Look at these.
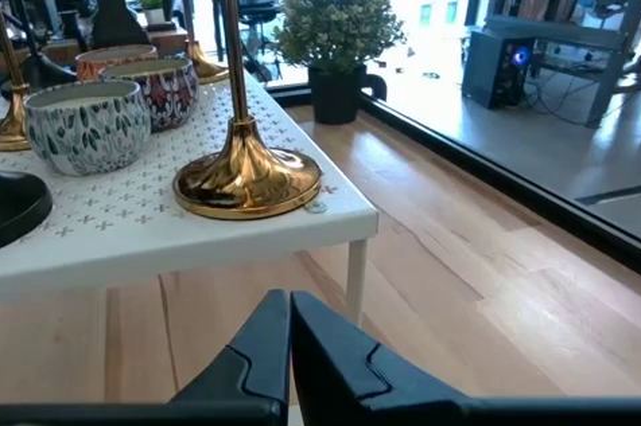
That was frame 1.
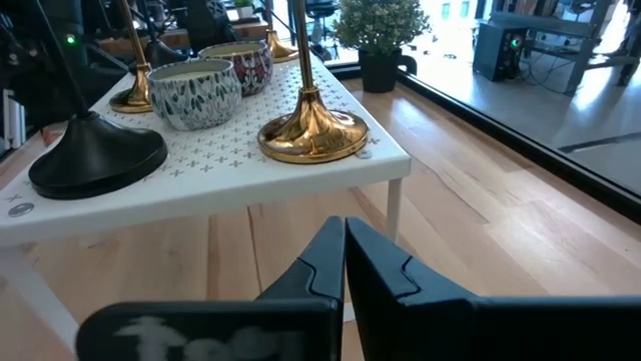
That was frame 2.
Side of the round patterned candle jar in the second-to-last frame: left.
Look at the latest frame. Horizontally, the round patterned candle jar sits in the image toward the left.
